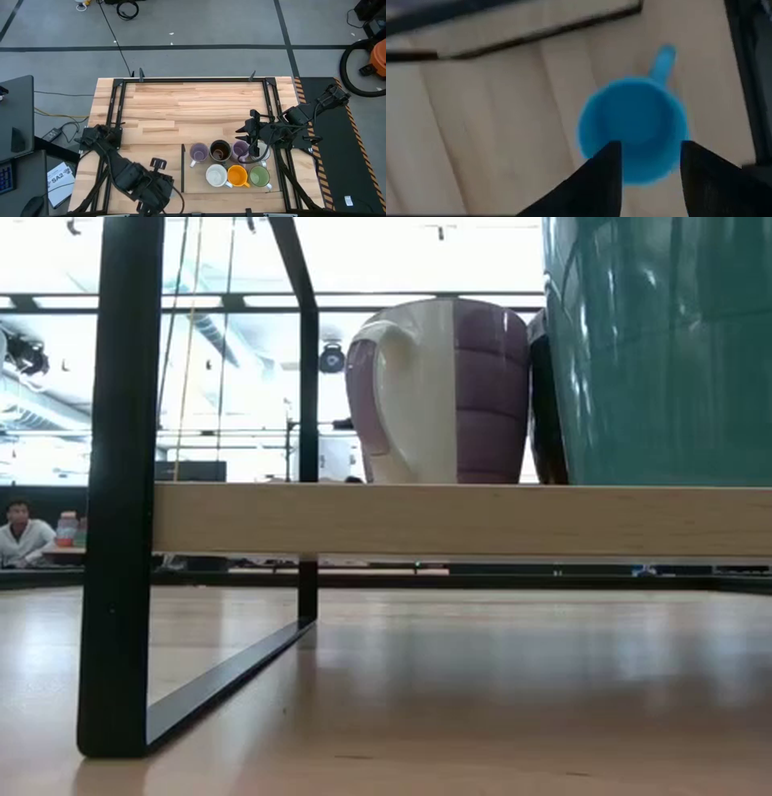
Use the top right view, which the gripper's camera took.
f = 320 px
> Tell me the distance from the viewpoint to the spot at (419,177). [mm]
397
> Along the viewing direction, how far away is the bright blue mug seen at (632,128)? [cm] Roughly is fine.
29
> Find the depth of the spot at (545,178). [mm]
371
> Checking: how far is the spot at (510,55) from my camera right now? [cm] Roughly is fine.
36
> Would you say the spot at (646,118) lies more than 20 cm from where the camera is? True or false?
true
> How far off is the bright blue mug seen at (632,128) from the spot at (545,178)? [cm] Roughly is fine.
14
